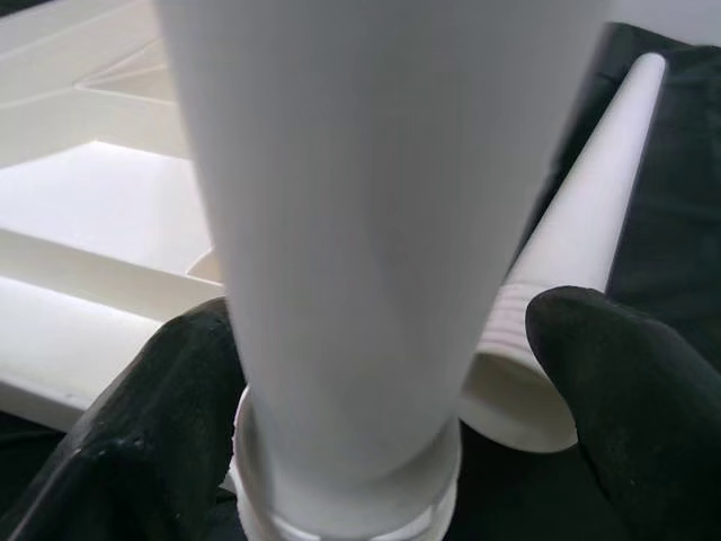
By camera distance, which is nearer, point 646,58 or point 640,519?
point 640,519

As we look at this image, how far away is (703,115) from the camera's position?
1.030 ft

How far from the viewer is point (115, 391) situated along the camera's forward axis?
60 mm

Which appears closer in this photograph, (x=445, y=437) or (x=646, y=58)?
(x=445, y=437)

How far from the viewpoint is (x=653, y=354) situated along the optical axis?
6.8cm

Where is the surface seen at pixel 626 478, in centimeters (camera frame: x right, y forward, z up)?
(3.8, 6.5, -3.1)

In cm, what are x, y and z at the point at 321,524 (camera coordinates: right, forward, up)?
(-0.6, 7.8, -4.5)

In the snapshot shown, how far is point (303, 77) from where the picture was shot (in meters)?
0.04

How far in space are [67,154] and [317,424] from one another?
25.0cm

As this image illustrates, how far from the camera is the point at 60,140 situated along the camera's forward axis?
248mm

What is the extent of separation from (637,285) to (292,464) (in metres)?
0.18

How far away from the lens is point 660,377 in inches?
2.55

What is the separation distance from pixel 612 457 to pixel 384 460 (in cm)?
3.4

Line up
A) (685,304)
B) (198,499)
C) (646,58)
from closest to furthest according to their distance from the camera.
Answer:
(198,499), (685,304), (646,58)

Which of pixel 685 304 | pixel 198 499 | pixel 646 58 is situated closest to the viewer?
pixel 198 499

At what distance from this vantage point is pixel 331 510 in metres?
0.08

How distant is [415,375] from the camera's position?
6.0cm

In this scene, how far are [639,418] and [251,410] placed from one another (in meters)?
0.06

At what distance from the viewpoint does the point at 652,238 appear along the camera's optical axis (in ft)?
0.73

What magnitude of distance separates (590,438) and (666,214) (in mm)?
215

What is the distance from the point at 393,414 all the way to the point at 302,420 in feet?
0.05

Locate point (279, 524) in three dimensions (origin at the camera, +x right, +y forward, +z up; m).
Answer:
(-0.014, 0.080, -0.046)

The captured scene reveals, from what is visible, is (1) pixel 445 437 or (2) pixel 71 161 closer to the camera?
(1) pixel 445 437
